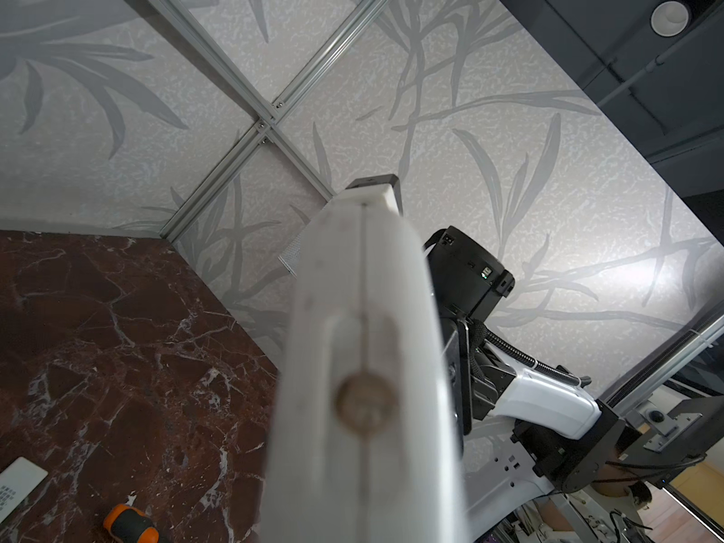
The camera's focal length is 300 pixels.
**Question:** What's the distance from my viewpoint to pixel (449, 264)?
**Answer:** 9.8 inches

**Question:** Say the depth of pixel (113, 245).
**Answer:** 23.4 inches

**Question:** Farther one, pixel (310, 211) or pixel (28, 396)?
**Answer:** pixel (310, 211)

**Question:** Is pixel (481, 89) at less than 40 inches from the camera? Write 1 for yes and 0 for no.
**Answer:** 1

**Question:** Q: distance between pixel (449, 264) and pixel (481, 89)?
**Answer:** 25.5 inches

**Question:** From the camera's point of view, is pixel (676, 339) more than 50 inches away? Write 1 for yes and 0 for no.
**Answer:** 0

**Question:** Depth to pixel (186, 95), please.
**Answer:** 22.1 inches

